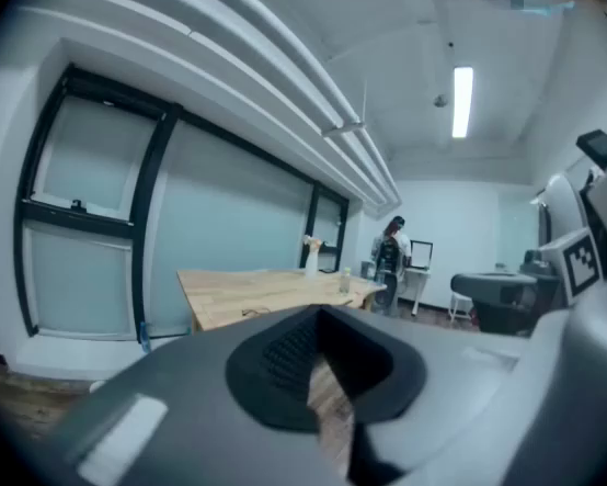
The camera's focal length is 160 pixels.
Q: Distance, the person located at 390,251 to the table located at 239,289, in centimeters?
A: 176.9cm
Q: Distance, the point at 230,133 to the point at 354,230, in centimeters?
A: 227.4cm
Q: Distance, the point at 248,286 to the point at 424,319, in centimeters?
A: 285.3cm
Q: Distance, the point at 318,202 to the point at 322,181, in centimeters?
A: 32.3cm
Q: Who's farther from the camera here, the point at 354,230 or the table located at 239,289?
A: the point at 354,230
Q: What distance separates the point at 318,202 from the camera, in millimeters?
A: 2311mm
